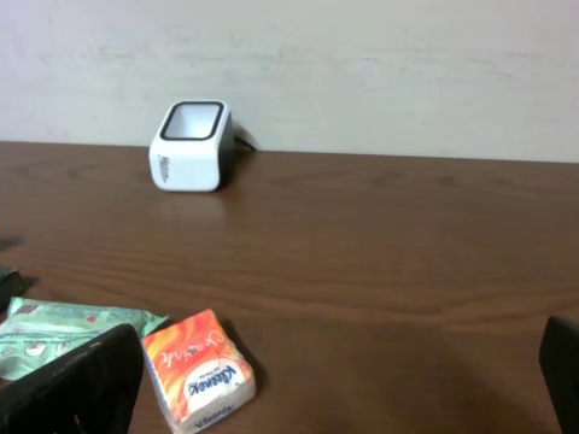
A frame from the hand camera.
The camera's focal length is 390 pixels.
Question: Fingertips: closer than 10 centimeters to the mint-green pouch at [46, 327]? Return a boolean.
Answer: false

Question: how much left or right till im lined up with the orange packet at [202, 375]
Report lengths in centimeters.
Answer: 8.1 left

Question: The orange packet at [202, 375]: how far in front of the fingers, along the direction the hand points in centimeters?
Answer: 10.4

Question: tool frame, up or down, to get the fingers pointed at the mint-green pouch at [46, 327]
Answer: down

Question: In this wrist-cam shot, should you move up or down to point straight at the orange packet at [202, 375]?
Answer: down

